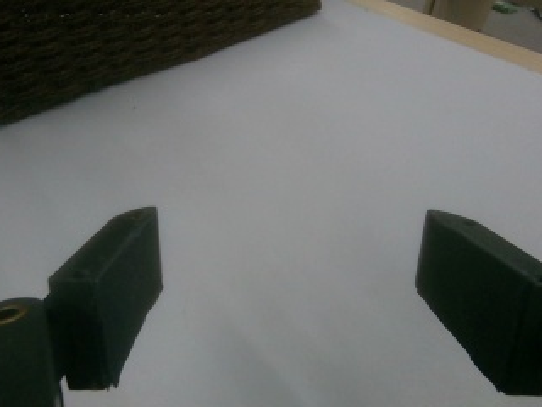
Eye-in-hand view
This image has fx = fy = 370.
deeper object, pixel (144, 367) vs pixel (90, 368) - pixel (144, 367)
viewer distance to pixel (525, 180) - 10.1 inches
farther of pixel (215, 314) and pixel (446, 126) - pixel (446, 126)
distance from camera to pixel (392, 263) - 8.3 inches
